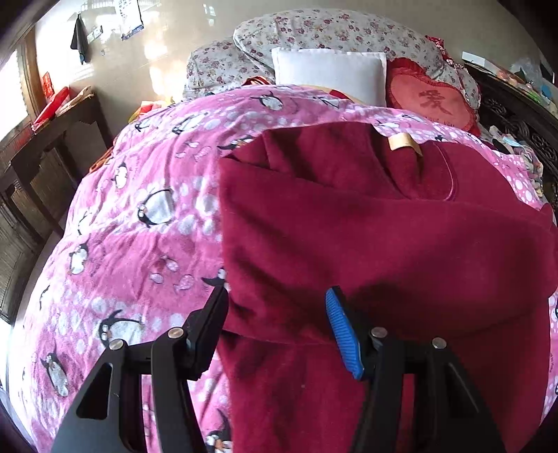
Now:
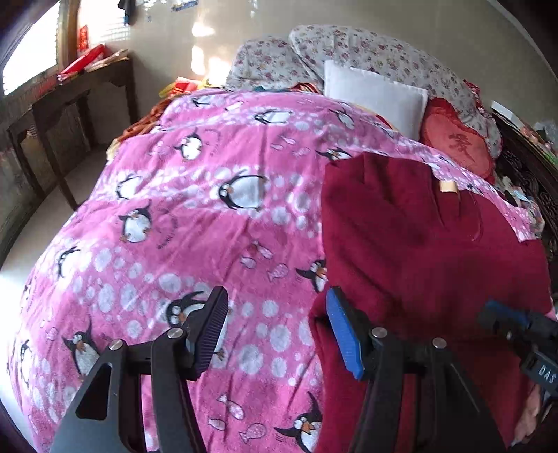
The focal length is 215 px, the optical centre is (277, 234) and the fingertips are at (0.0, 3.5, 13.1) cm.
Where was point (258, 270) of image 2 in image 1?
[165, 284]
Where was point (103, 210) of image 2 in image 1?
[67, 249]
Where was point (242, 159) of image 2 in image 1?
[153, 176]
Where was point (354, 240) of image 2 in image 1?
[252, 237]
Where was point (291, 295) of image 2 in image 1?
[197, 306]
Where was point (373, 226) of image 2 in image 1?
[280, 214]
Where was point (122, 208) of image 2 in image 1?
[72, 246]
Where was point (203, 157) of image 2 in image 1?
[128, 183]
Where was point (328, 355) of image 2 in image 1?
[229, 370]
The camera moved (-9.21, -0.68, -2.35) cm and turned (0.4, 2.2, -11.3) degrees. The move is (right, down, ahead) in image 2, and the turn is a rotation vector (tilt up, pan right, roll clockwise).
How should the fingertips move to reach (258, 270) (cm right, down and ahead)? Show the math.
Same point in image 1: (165, 284)
Lens distortion: too large to triangulate
Estimated depth ~ 18.1 cm
Right of the camera = (x - centre x) * depth / focal length = (258 - 277) * 18.1 / 215 = -1.6 cm
Down from the camera = (y - centre y) * depth / focal length = (270 - 234) * 18.1 / 215 = 3.0 cm
Offset = (right, down, depth) - fingertips = (-1.6, 3.0, 18.1) - (0.0, 3.5, 13.1) = (-1.6, -0.5, 5.0) cm
Would closing now pinch that exact spot? no
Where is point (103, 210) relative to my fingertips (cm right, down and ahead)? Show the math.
Same point in image 1: (67, 249)
Lens distortion: too large to triangulate
Estimated depth ~ 21.7 cm
Right of the camera ~ -23.4 cm
Down from the camera ~ -3.2 cm
Offset = (right, down, depth) - fingertips = (-23.4, -3.2, 21.7) - (0.0, 3.5, 13.1) = (-23.4, -6.7, 8.6) cm
Would closing now pinch that exact spot? no
